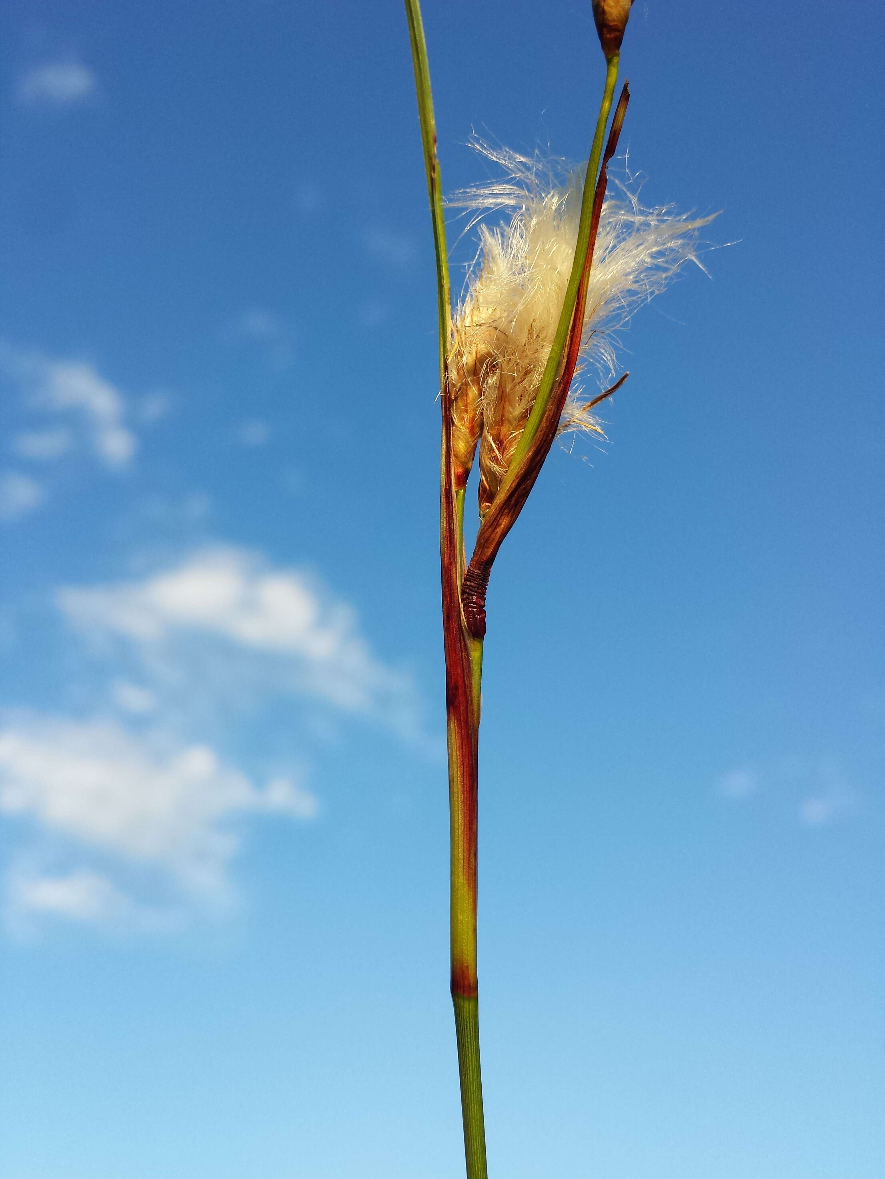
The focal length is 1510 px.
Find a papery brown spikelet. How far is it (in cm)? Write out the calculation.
Location: (466, 399)
Opposite edges: (462, 489), (470, 330)
Apparent size = sqrt((470 - 462)^2 + (489 - 330)^2) = 159 px
Actual size ≈ 1.4 cm
Depth = focal length * actual size / apparent size = 1510 * 1.4 / 159 = 13.3 cm
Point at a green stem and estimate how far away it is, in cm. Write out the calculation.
Location: (572, 280)
Opposite edges: (502, 492), (619, 57)
Apparent size = sqrt((619 - 502)^2 + (492 - 57)^2) = 450 px
Actual size ≈ 3.9 cm
Depth = focal length * actual size / apparent size = 1510 * 3.9 / 450 = 13.1 cm
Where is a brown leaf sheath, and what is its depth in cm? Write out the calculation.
Location: (459, 703)
Opposite edges: (445, 378), (468, 995)
Apparent size = sqrt((468 - 445)^2 + (995 - 378)^2) = 617 px
Actual size ≈ 5.0 cm
Depth = focal length * actual size / apparent size = 1510 * 5.0 / 617 = 12.2 cm
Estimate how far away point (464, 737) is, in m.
0.121
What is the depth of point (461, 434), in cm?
13.5
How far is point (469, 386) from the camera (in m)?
0.137
